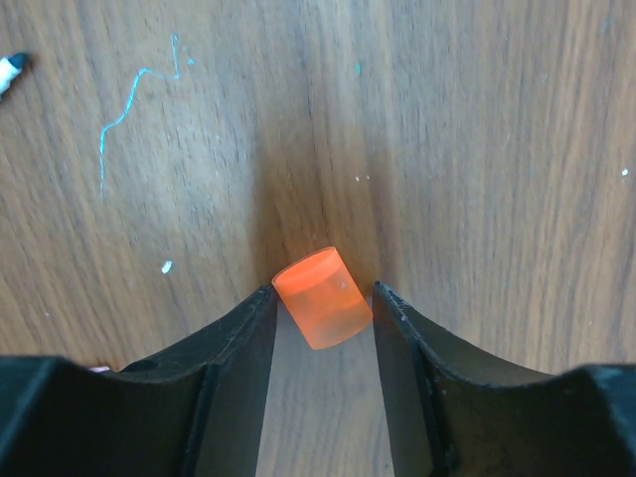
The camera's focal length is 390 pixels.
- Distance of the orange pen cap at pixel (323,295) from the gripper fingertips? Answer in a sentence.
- The orange pen cap at pixel (323,295) sits 0.6 cm from the gripper's fingertips.
